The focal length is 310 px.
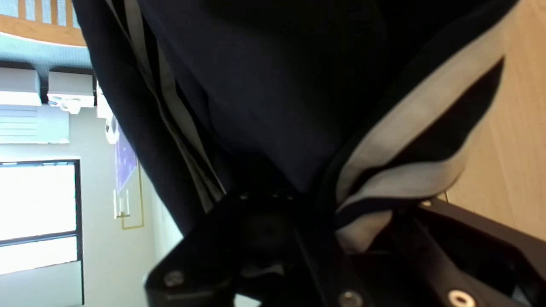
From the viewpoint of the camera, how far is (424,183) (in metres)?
0.099

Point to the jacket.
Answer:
(273,94)
